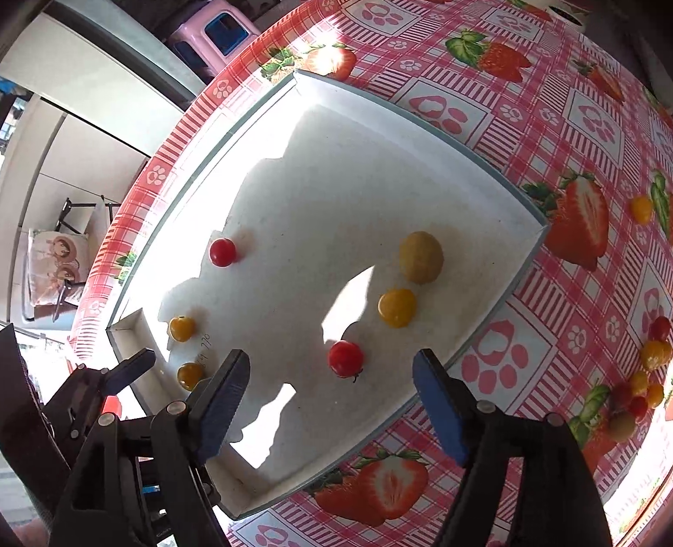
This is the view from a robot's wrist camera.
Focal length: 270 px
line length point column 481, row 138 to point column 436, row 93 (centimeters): 5.5
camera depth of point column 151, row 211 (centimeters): 19.7
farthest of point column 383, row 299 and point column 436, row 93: point column 436, row 93
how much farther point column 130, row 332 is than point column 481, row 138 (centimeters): 5.0
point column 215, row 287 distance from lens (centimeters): 18.8
